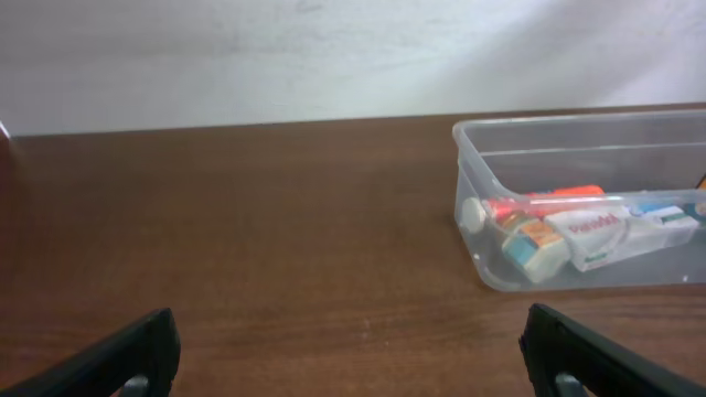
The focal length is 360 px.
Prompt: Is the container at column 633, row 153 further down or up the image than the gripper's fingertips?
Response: Up

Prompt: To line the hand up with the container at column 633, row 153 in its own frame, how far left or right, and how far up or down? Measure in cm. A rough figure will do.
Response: 28 cm right, 4 cm down

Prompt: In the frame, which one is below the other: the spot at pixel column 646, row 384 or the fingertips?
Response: The spot at pixel column 646, row 384

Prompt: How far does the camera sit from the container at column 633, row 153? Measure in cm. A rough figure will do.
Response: Approx. 35 cm

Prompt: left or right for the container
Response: Right

